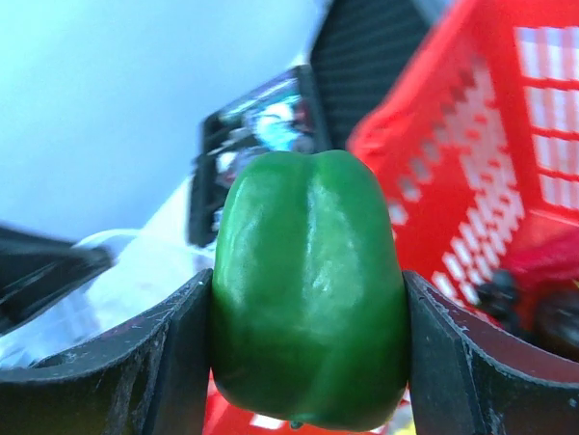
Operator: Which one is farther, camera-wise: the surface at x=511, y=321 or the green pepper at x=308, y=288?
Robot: The surface at x=511, y=321.
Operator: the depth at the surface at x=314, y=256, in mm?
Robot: Approx. 120 mm.
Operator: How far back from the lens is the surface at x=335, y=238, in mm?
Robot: Approx. 120 mm.
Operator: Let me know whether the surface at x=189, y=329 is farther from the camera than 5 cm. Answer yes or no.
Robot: Yes.
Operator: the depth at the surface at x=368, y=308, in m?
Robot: Approx. 0.114 m.
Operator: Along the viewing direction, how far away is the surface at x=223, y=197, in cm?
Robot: Approx. 62.2 cm.
